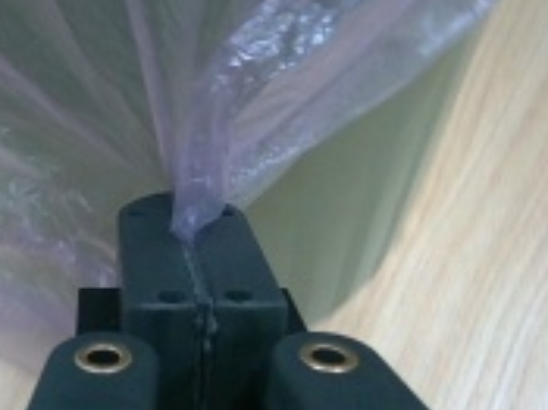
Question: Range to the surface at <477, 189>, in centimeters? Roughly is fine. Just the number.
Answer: 24

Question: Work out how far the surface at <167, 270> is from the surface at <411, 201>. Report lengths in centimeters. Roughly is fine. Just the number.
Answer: 16

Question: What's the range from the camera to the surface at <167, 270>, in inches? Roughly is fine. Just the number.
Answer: 4

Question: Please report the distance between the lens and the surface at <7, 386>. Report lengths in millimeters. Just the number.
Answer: 192

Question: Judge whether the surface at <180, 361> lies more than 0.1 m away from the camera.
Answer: No.

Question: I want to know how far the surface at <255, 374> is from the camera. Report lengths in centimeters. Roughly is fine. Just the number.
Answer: 8

